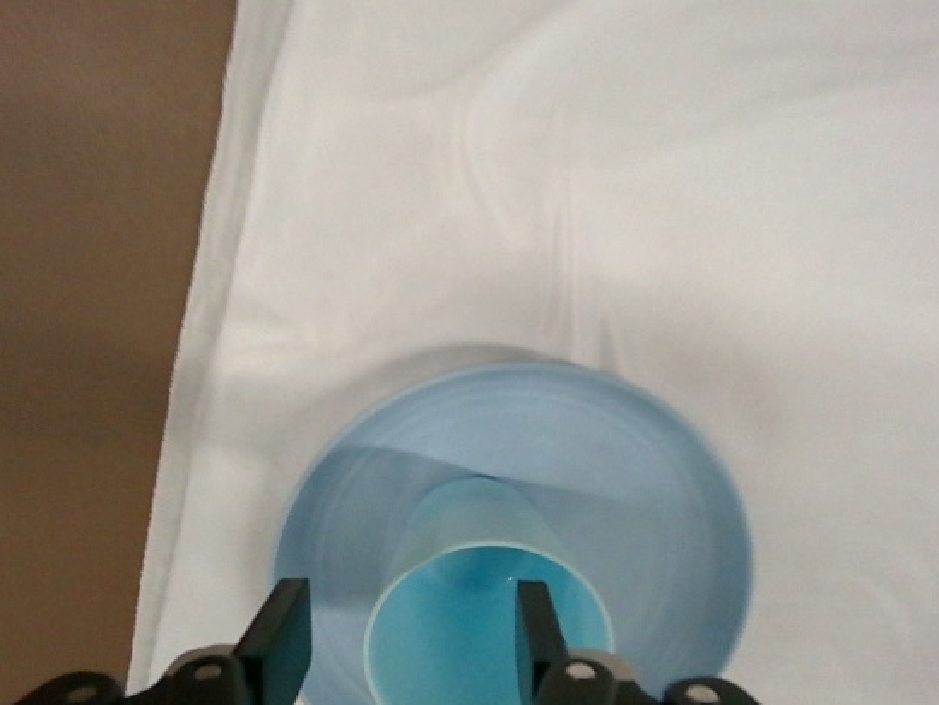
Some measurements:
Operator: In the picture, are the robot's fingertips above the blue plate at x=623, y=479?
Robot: no
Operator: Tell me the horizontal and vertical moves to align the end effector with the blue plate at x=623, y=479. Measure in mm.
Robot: right by 82 millimetres and up by 14 millimetres
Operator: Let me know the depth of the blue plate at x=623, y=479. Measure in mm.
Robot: 280 millimetres
